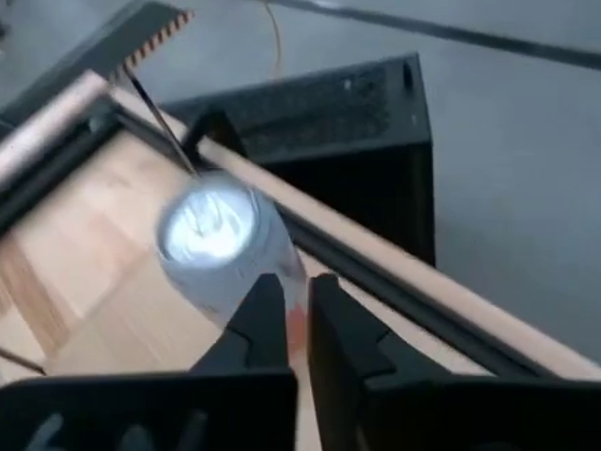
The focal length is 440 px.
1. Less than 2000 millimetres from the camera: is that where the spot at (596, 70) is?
yes
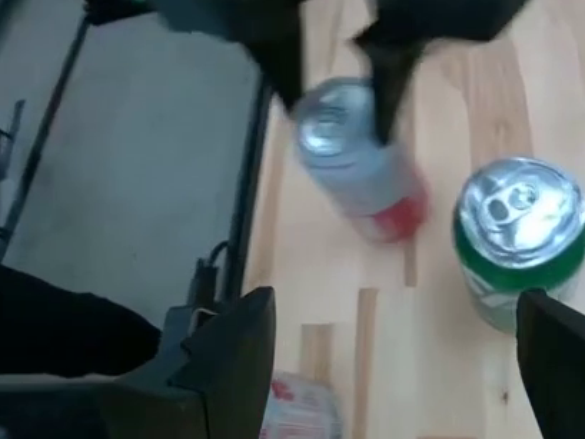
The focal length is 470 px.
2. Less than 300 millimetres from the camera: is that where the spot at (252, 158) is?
no
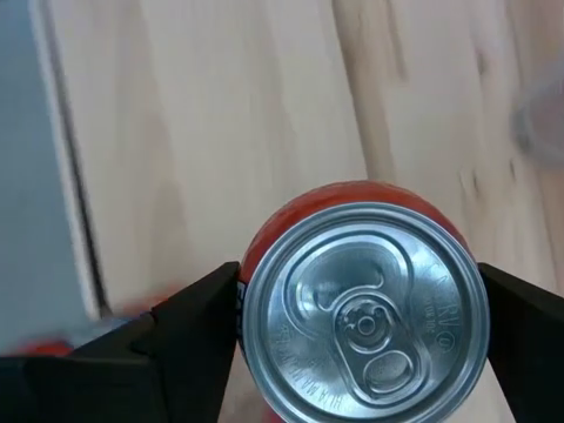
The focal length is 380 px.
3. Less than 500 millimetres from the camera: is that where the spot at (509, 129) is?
yes
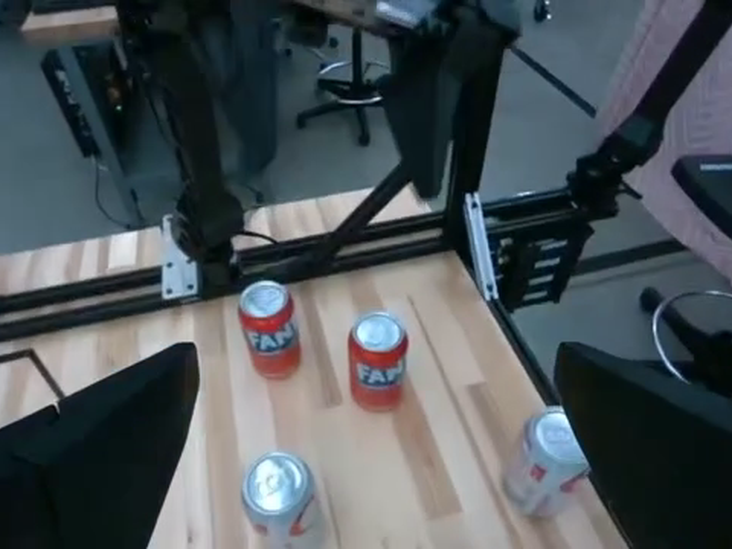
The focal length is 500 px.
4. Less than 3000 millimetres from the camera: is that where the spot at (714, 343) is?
yes
